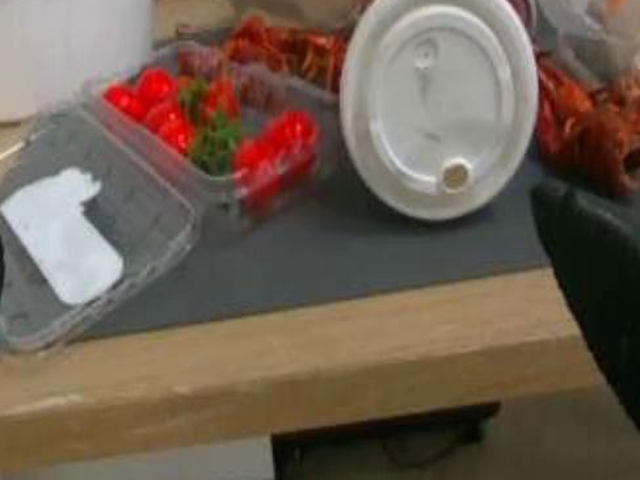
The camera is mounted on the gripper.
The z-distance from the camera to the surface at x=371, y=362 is 25 cm.
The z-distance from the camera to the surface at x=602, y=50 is 36 cm.
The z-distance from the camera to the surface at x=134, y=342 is 27 cm.
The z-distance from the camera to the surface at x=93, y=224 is 33 cm.
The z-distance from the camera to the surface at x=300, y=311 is 27 cm.
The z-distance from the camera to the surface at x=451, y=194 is 30 cm.
